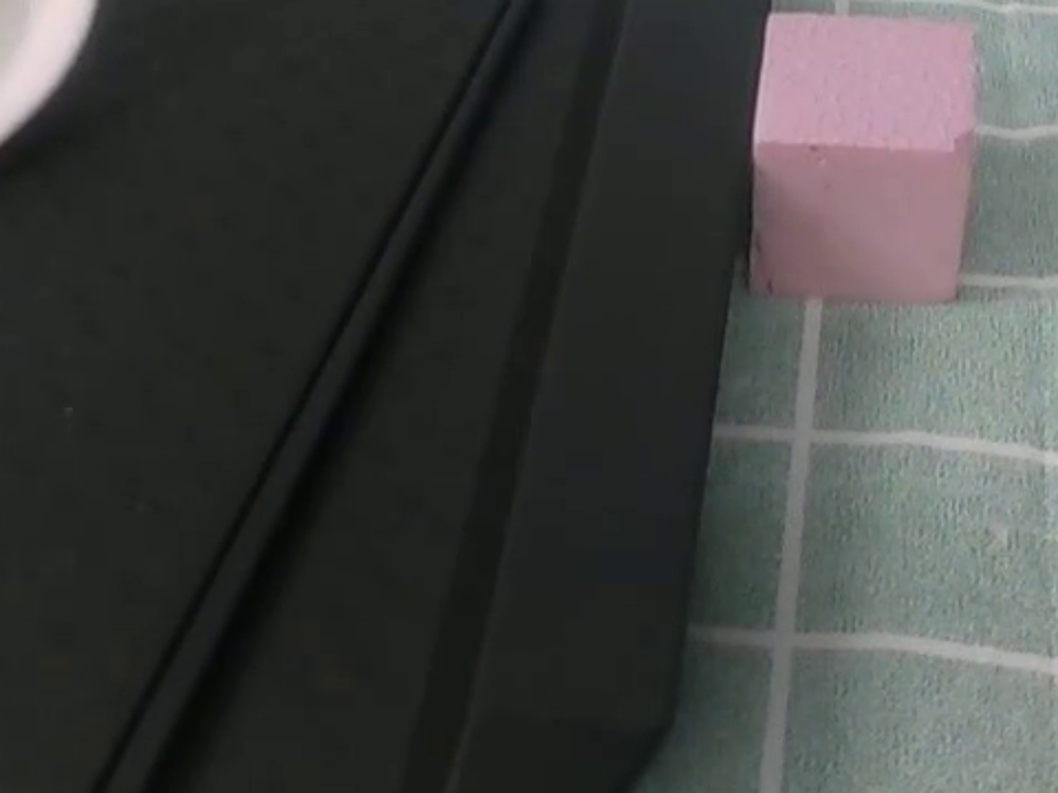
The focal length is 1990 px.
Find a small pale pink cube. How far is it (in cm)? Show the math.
Location: (865, 120)
Opposite edges: (854, 301), (871, 19)
Span in the image = √((871 - 854)² + (301 - 19)²) = 283 px
Real span ≈ 4.7 cm
Depth = focal length · real span / span in the image = 1990 · 4.7 / 283 = 33.0 cm
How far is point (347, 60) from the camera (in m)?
0.381
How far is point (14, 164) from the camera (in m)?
0.360
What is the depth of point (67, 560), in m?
0.292
